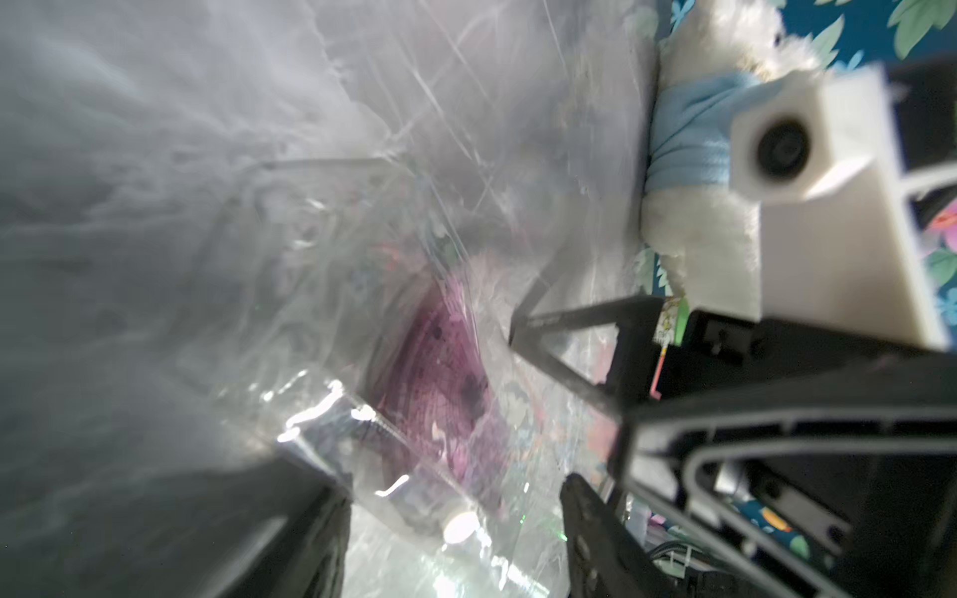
Looking at this frame, how far are the fingertips from the white teddy bear at 729,51, in cm? Leave out the unit.

38.0

